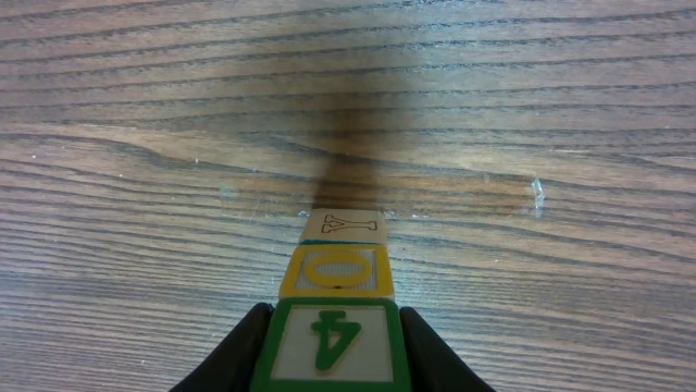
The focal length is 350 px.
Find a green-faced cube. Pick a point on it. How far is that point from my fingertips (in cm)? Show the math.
Where the fingertips would meet: at (344, 324), depth ≈ 9.5 cm
Green-faced cube: at (334, 350), depth ≈ 7.0 cm
Ahead = object depth - fingertip depth = 7.0 - 9.5 = -2.5 cm
Right of the fingertips ≈ -0.2 cm
Down from the fingertips ≈ -0.4 cm
Total distance = √(ahead² + right² + down²) = √((-2.5)² + (-0.2)² + (-0.4)²) = 2.5 cm
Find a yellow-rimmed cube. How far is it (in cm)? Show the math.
Position in the image: (344, 271)
Edges: (287, 271), (389, 271)
Size in the image = 389 - 287 = 102 px
Physical size ≈ 2.8 cm
Depth = focal length × physical size / size in the image = 350 × 2.8 / 102 = 9.6 cm
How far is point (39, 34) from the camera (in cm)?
13.4
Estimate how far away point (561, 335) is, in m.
0.158
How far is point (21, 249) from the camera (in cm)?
16.3
